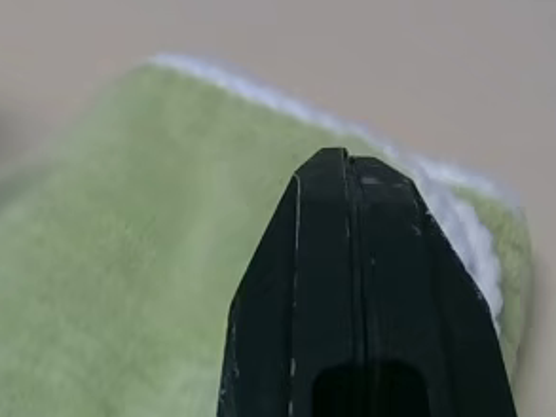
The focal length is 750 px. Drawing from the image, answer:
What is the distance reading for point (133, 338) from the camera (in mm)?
197

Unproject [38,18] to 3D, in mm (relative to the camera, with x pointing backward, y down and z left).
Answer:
(-355, -93, 117)

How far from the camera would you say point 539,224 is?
260mm

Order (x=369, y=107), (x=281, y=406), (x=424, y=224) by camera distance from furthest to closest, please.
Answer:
1. (x=369, y=107)
2. (x=424, y=224)
3. (x=281, y=406)

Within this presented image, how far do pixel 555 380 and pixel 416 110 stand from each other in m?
0.124

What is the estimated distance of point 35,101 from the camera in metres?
0.306

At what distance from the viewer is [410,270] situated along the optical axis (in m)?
0.090

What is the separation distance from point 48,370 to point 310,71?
18.1 cm

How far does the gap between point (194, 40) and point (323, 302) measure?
0.272 m

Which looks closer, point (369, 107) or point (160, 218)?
point (160, 218)

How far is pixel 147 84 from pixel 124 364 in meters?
0.106

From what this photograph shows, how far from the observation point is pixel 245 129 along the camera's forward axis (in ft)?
0.800

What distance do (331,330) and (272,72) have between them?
0.251 metres

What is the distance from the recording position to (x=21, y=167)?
0.892 feet

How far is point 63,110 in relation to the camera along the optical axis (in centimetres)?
30.2

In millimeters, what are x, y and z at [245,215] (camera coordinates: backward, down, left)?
(-222, 2, 9)

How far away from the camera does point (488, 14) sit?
357 mm

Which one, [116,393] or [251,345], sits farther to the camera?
[116,393]

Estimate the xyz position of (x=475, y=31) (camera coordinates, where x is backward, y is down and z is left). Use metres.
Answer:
(-0.347, -0.083, -0.093)

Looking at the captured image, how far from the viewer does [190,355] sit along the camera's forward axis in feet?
0.631

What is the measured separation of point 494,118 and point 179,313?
16.3 centimetres

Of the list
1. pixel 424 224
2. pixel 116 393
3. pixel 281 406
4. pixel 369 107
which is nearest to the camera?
pixel 281 406

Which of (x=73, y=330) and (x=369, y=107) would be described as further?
(x=369, y=107)
